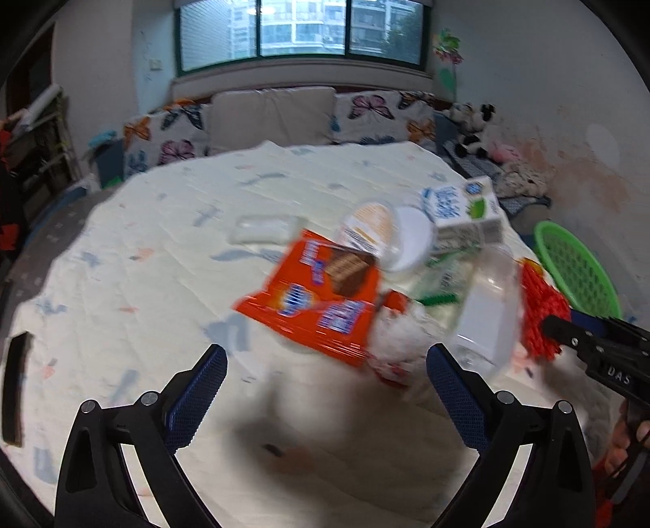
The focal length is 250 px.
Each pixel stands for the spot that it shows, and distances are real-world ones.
<question>Give an estimate of the distance between pixel (213, 418) and pixel (195, 451). No need to be exact.</question>
<answer>3 centimeters</answer>
<question>What's the depth of pixel (308, 458) in this frame? No need to be exact.</question>
<answer>13 centimeters</answer>
<question>Say which is nearer to the lens: pixel (129, 140) or pixel (213, 418).</question>
<answer>pixel (213, 418)</answer>
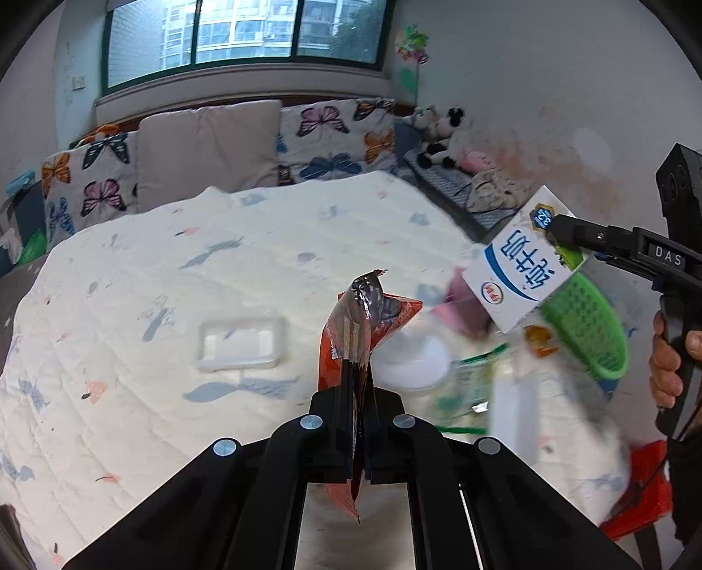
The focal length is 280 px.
<question>Give an estimate of the distance between pixel (374, 129) and pixel (332, 522). No need to be exact.</question>
<answer>128 centimeters</answer>
<question>What's the depth of pixel (471, 463) in this frame? No need to be exact.</question>
<answer>6 centimeters</answer>
<question>Say which is nearer to the lens: pixel (204, 152) or pixel (397, 403).</question>
<answer>pixel (397, 403)</answer>
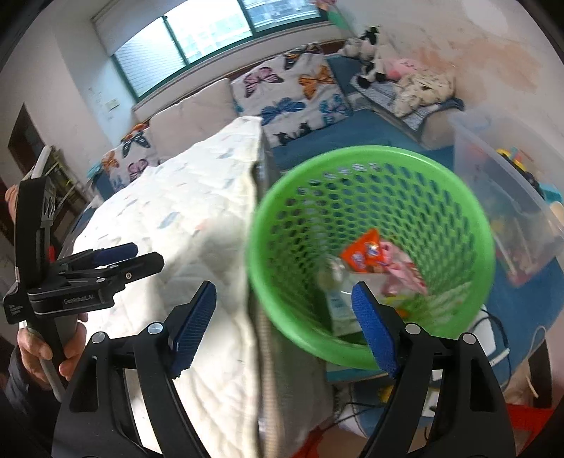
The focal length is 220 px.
<question>Give an estimate of the distance between pixel (435, 78) and pixel (178, 359). No need to be exact.</question>
<answer>105 centimeters</answer>
<question>What's the depth of pixel (132, 82) in this frame? No need to be exact.</question>
<answer>145 centimeters</answer>
<question>Say which is nearer to the lens: pixel (435, 78) or pixel (175, 174).</question>
<answer>pixel (175, 174)</answer>
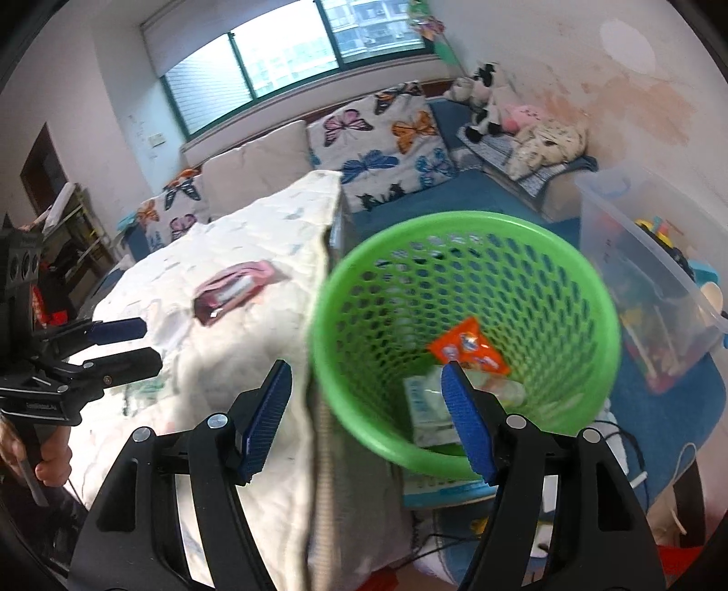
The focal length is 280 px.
<question>Give an estimate of the distance between pixel (484, 244) and pixel (406, 512). No need to be exact.</question>
<answer>38 centimeters</answer>
<question>What's the depth of pixel (195, 189) in this frame? No need to be exact.</question>
<answer>115 centimeters</answer>
<question>Say which is nearer to the lens: pixel (390, 406) or pixel (208, 386).</question>
<answer>pixel (208, 386)</answer>
